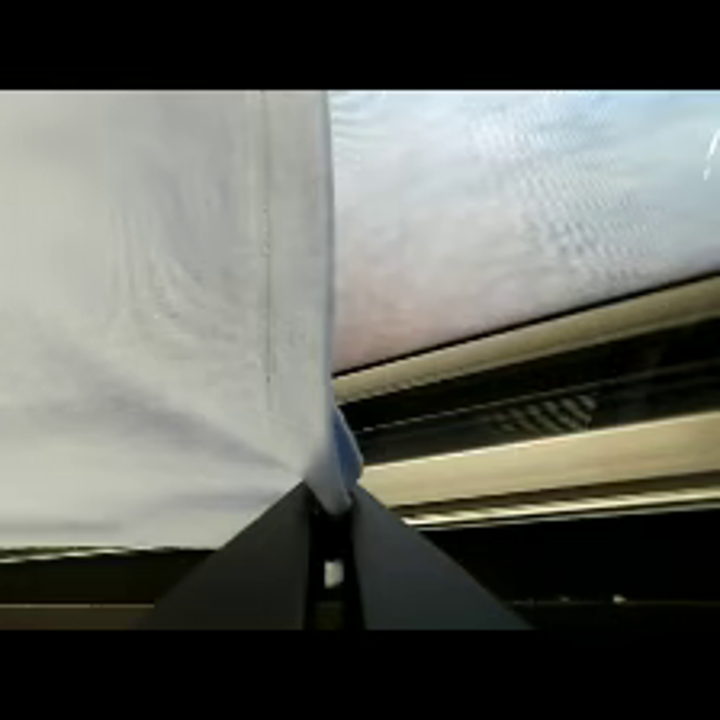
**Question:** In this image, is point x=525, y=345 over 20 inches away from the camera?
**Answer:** nope

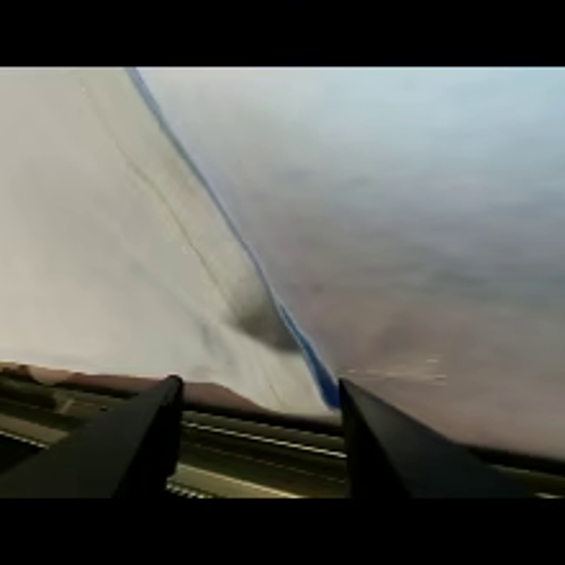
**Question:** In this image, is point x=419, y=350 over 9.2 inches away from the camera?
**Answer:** nope

